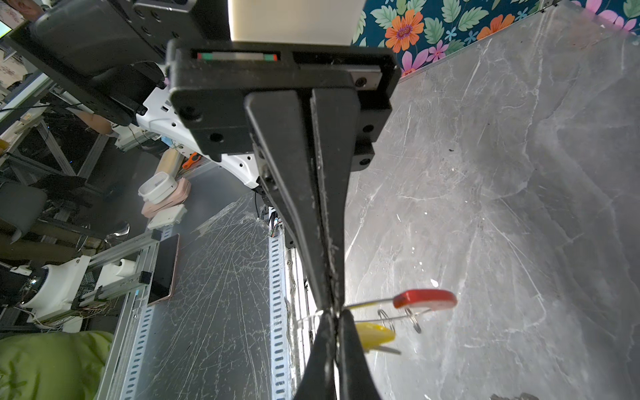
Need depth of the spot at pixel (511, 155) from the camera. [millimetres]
426 millimetres or so.
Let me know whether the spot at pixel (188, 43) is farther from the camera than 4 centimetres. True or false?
true
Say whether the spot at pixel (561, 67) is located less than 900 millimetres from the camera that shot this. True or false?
true
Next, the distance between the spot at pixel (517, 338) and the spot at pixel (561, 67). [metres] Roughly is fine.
About 0.52 metres apart.
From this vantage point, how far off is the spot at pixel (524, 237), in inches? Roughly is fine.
That's 14 inches.
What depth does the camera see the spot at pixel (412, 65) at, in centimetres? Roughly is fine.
Around 68 centimetres.
